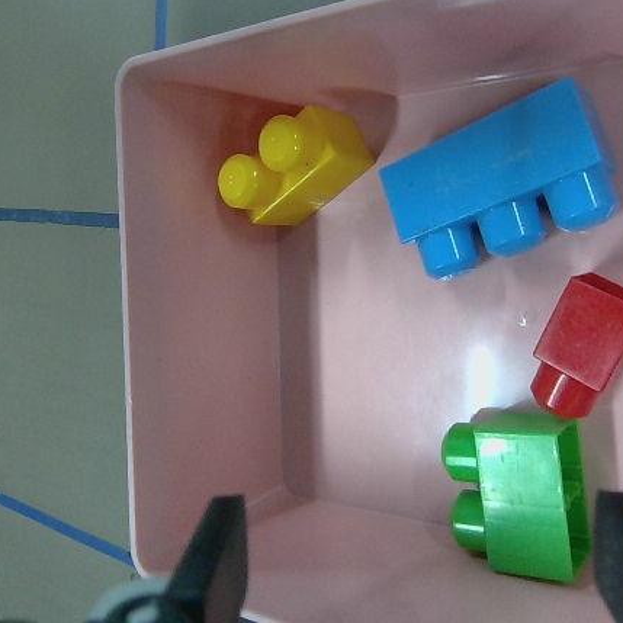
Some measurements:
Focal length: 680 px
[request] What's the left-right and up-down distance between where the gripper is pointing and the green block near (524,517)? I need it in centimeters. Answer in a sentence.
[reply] Shift 5.5 cm to the right and 5.9 cm down.
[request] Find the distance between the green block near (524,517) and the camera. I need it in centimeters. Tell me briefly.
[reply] Approximately 28.6 cm.
